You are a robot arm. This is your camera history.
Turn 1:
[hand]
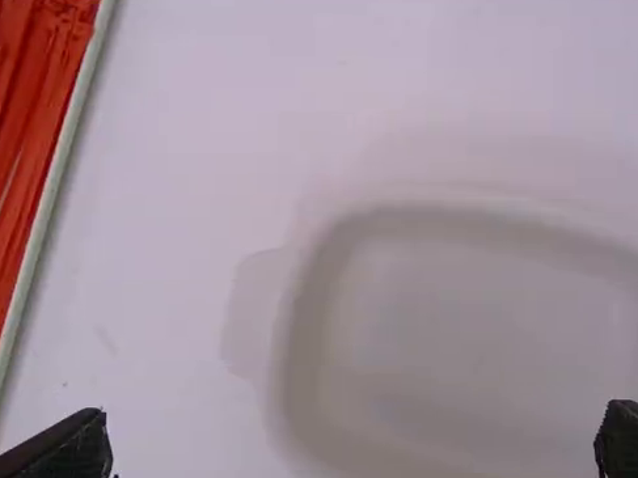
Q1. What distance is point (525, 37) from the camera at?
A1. about 0.274 m

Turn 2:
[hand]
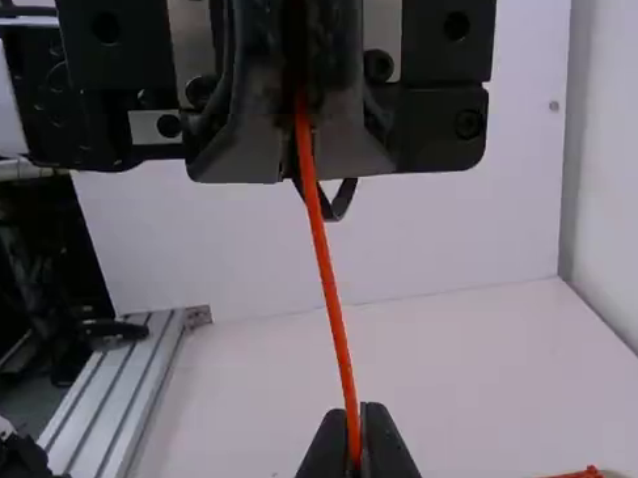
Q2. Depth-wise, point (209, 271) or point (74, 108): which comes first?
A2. point (74, 108)

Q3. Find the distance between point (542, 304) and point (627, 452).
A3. about 0.319 m

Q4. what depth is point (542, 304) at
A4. about 0.829 m

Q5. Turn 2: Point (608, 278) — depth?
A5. about 0.774 m

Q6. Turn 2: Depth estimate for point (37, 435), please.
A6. about 1.616 m

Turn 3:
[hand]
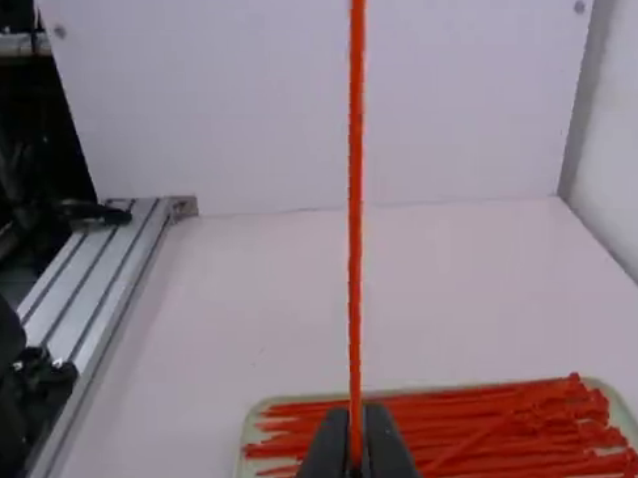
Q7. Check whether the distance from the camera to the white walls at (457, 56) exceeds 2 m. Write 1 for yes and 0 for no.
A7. 0

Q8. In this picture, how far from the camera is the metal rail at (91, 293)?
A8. about 0.652 m

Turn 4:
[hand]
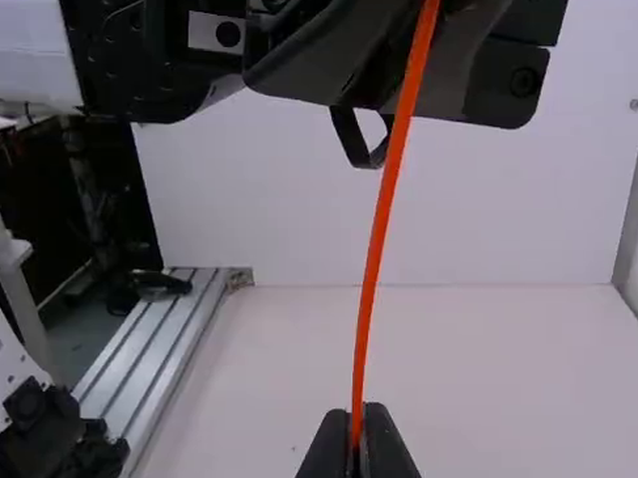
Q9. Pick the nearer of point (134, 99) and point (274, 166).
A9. point (134, 99)

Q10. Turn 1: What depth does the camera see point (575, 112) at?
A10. about 0.264 m

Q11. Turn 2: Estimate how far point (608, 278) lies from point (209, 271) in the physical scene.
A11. about 0.644 m

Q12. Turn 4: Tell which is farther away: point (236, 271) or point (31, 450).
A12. point (236, 271)

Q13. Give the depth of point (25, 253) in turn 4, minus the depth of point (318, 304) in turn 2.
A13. 0.159 m

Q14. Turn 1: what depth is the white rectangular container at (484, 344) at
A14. about 0.253 m

